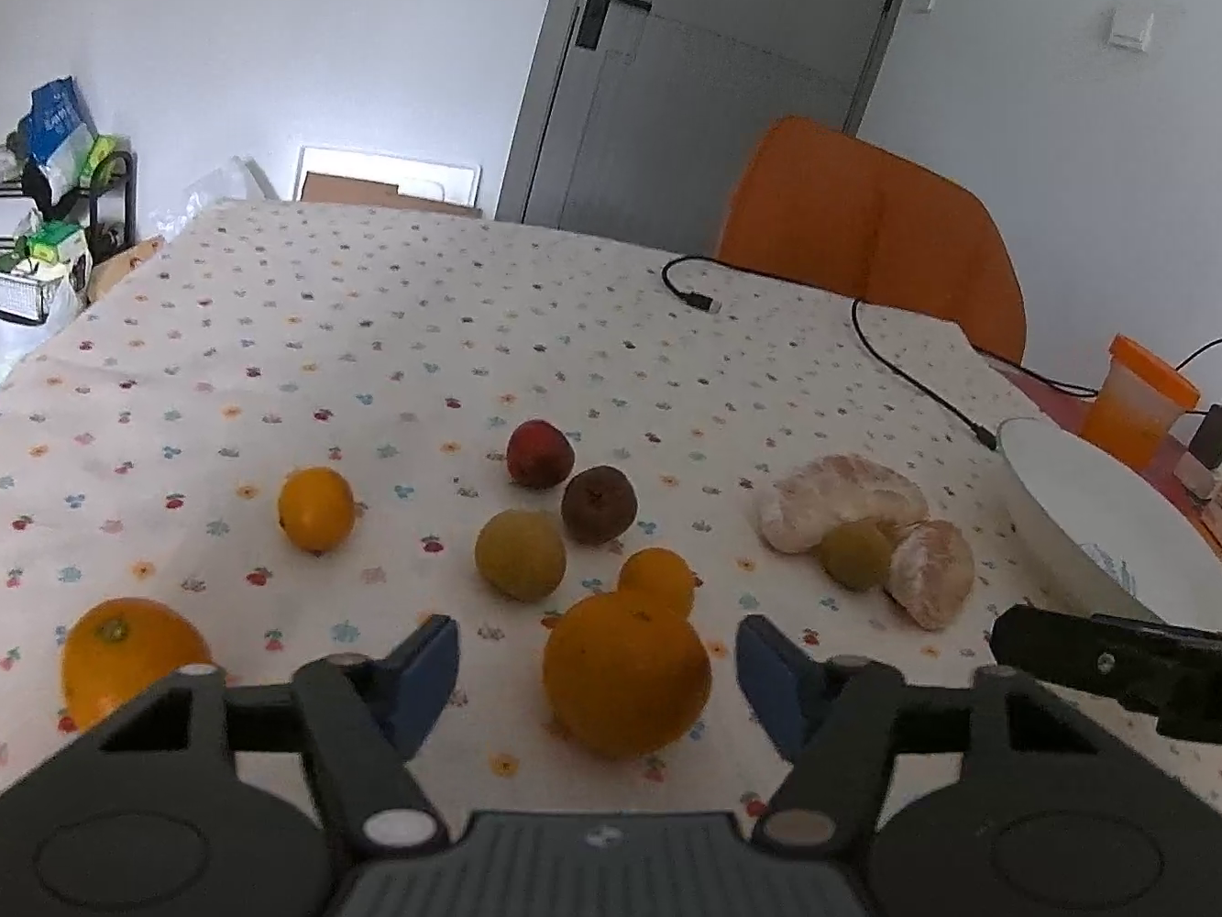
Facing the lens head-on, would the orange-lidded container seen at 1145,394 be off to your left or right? left
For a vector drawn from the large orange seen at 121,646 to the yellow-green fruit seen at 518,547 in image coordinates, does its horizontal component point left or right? right
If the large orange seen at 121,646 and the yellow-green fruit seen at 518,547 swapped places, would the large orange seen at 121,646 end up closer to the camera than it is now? no
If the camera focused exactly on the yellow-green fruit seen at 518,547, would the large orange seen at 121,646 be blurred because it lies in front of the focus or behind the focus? in front of the focus
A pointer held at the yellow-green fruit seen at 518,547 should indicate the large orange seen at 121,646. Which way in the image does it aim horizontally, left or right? left
